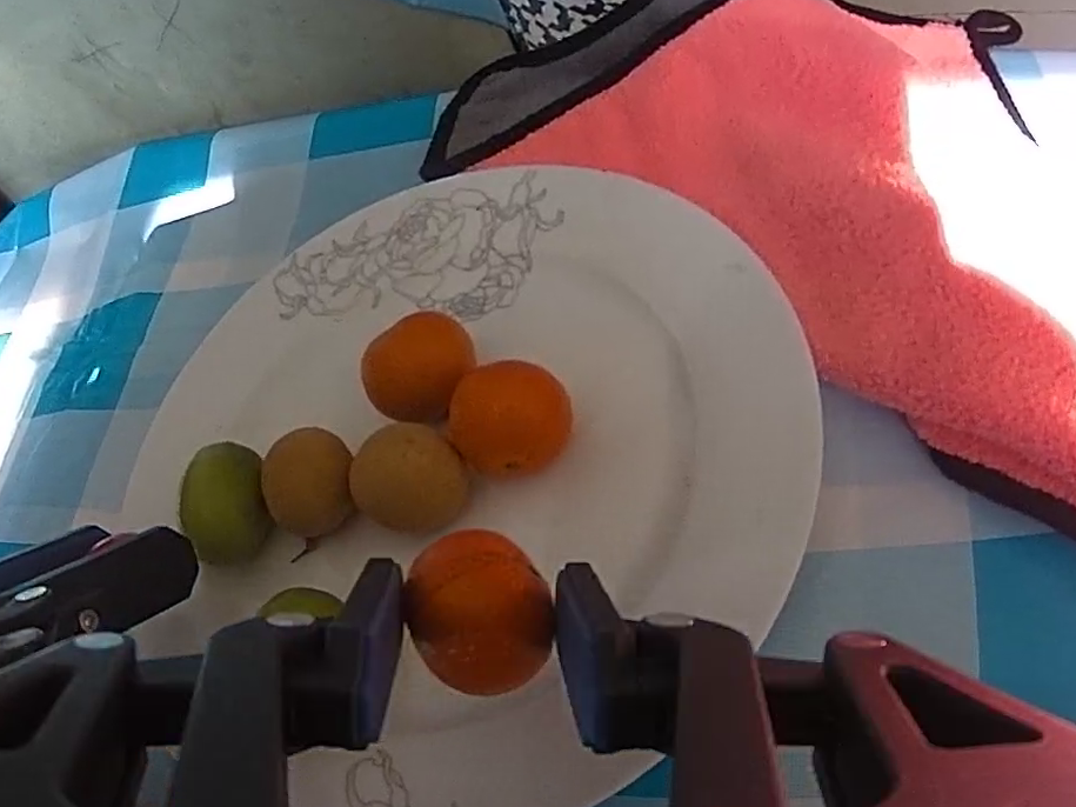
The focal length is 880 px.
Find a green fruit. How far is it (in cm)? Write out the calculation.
Pixel: (221, 495)
Edge pixels: (211, 445), (232, 563)
Apparent span = √((232 - 211)² + (563 - 445)²) = 120 px
Physical span ≈ 3.3 cm
Depth = focal length × physical span / apparent span = 880 × 3.3 / 120 = 24.2 cm
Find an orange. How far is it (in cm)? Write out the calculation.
Pixel: (416, 362)
Edge pixels: (385, 416), (445, 314)
Apparent span = √((445 - 385)² + (416 - 314)²) = 118 px
Physical span ≈ 3.1 cm
Depth = focal length × physical span / apparent span = 880 × 3.1 / 118 = 23.1 cm
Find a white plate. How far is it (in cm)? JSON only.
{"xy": [684, 485], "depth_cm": 19.9}
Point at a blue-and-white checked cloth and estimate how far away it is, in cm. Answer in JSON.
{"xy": [58, 346], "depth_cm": 35.9}
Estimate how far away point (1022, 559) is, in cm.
16.5
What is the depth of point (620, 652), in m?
0.099
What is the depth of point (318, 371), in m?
0.271
